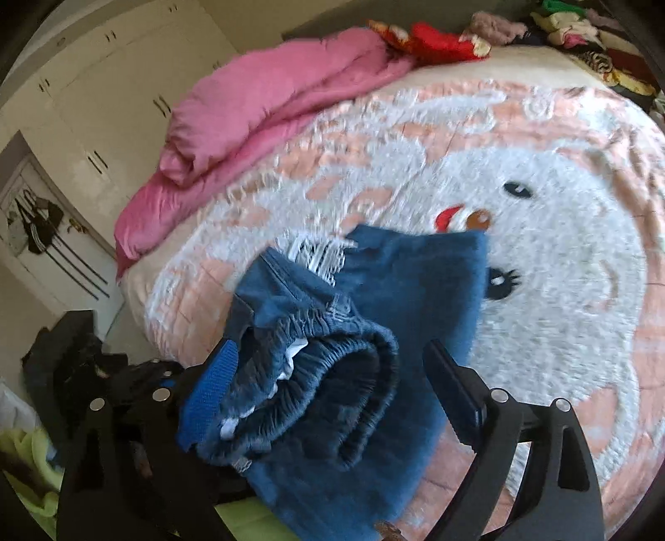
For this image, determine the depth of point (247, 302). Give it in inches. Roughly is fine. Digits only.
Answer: 7
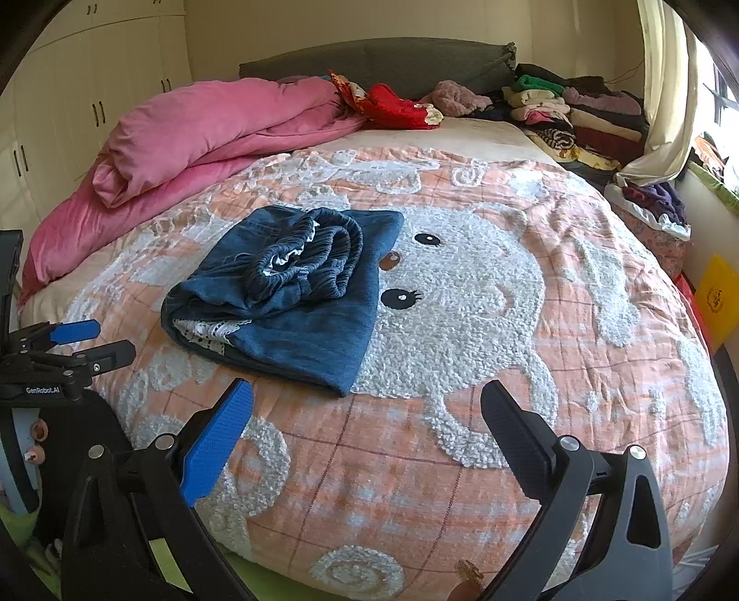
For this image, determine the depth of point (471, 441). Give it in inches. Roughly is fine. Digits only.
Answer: 6
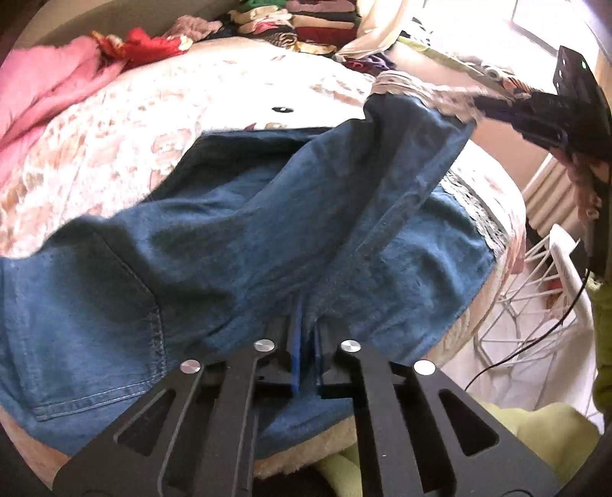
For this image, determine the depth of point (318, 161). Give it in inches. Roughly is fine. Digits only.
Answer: 6
